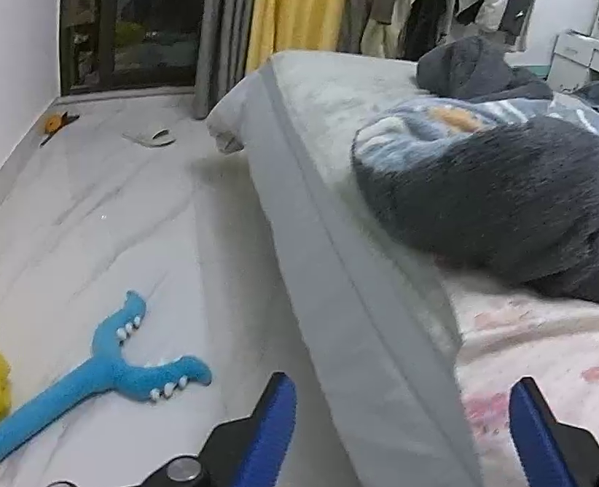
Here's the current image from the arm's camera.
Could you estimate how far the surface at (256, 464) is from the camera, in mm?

The depth is 87mm.

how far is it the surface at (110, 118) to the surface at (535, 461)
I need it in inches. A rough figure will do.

82in

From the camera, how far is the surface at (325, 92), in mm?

Close to 826mm.

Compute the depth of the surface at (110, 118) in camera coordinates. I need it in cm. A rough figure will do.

It's 185cm away.

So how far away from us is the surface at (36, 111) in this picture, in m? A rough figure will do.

Close to 1.63m.

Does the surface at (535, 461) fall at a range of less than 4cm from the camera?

No

